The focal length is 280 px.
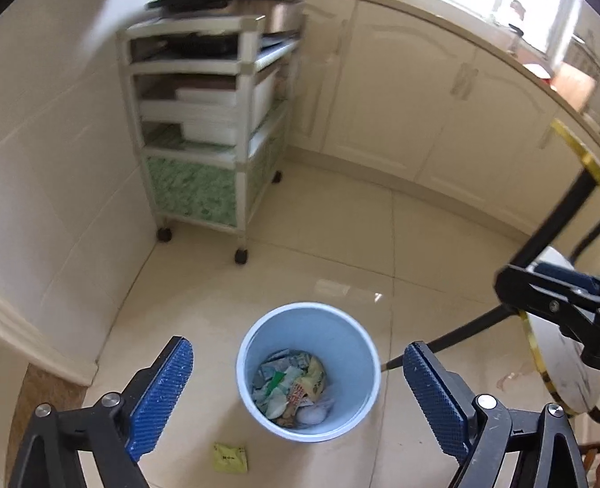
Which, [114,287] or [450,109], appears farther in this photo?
[450,109]

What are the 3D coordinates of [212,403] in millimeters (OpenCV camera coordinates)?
(-220, 396, 603)

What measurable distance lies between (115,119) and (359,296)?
856mm

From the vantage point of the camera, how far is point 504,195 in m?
1.05

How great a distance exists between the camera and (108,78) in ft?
1.49

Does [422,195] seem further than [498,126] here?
Yes

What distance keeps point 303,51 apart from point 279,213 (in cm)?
62.6

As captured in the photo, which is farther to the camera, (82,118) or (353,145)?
(353,145)

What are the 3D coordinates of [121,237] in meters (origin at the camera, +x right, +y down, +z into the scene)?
(-0.524, -0.030, 0.712)

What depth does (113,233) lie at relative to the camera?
2.210 feet

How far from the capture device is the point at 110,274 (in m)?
0.69

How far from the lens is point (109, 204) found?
62.7 centimetres

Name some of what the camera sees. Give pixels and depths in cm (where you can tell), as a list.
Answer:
- blue bin (252, 382)
- floor tiles (341, 230): 101.1 cm
- wheeled shelf cart (207, 132): 67.4 cm
- cream cabinets (408, 100): 91.3 cm

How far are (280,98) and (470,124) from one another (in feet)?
2.40

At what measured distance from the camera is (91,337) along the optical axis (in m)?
0.62

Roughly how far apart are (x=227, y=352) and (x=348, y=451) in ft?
1.36

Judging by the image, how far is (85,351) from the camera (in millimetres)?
593

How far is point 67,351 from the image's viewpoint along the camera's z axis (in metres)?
0.51
